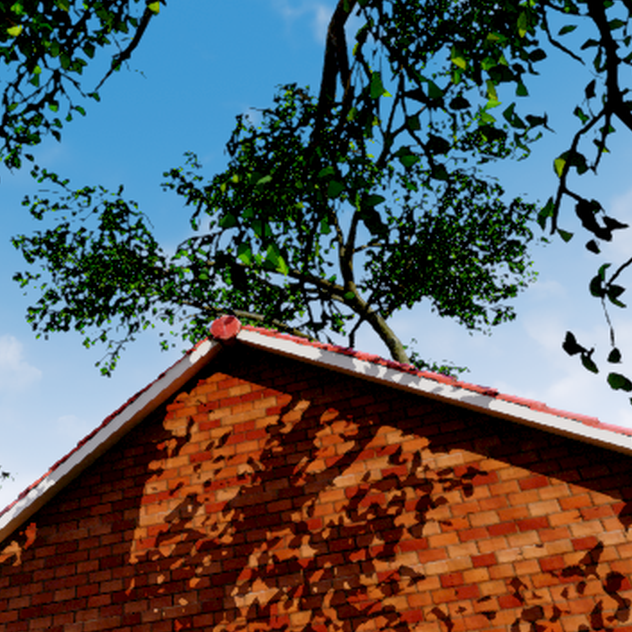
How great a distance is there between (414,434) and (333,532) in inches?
57.4

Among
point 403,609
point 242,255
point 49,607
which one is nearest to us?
point 242,255

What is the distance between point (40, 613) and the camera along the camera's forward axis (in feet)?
23.6

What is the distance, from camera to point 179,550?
7.21 m

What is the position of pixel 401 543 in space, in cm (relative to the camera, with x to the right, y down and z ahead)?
(86, 241, 687)

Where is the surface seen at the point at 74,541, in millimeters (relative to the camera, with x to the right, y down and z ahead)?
(-3126, 2831, 7460)

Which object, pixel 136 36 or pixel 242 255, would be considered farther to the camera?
pixel 136 36

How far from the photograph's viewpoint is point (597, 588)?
6.46 metres

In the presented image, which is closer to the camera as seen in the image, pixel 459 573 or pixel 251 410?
pixel 459 573

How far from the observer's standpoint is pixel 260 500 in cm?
729

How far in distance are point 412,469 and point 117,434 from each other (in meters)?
3.80

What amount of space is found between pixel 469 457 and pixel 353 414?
4.54ft

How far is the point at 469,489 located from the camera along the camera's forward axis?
22.9 ft

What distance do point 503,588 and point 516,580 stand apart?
0.15 meters

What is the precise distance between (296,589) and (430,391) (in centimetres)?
266

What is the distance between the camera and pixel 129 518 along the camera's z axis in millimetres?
7461

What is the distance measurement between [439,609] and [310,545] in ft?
4.69

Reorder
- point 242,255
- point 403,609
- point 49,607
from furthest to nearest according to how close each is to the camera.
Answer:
1. point 49,607
2. point 403,609
3. point 242,255

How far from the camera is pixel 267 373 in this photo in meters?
7.92

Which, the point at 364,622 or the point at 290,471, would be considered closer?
the point at 364,622

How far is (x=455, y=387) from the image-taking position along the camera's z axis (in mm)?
7139

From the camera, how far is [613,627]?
632cm

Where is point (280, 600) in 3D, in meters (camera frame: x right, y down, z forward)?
(-0.46, 3.06, 6.84)
